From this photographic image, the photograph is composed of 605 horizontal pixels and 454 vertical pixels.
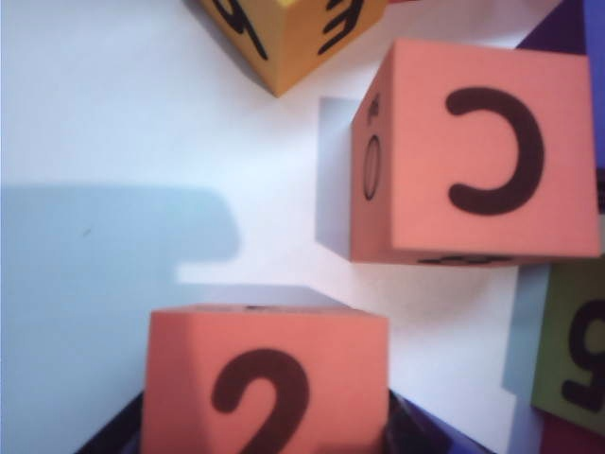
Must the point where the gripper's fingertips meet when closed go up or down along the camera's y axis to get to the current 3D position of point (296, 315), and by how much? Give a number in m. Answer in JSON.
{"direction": "up", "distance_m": 0.020}

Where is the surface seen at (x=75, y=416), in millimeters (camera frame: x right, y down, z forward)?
(-71, 57, 130)

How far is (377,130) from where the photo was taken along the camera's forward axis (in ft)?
0.368

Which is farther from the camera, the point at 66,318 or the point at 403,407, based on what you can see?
the point at 66,318

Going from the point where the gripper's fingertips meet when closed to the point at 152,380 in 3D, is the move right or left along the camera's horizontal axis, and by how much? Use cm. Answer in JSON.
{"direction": "left", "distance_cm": 2.2}

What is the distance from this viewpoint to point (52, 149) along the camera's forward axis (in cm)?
14.0

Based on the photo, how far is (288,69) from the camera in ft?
0.443

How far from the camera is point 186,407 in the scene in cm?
8.6

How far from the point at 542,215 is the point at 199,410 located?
3.38 inches

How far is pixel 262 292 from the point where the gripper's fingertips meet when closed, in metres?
0.049

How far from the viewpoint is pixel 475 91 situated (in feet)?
0.333

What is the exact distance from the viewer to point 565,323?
0.136m

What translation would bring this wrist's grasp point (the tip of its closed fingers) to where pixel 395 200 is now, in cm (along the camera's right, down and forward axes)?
(2.8, -4.4, 0.2)

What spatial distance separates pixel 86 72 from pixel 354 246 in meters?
0.107

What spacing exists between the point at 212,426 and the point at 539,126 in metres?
0.098

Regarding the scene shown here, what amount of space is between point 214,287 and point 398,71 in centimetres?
8.5

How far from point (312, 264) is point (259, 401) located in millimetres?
62

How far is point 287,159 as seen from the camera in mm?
147

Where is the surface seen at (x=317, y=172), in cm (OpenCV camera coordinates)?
(0.2, -1.9, 14.8)

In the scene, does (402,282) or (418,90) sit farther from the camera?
(402,282)

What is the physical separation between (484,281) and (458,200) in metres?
0.061

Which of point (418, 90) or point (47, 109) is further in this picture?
point (47, 109)

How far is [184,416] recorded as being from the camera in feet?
0.280

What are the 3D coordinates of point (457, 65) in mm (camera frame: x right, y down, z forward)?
(35, -38, 102)

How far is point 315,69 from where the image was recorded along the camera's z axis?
15.2 centimetres
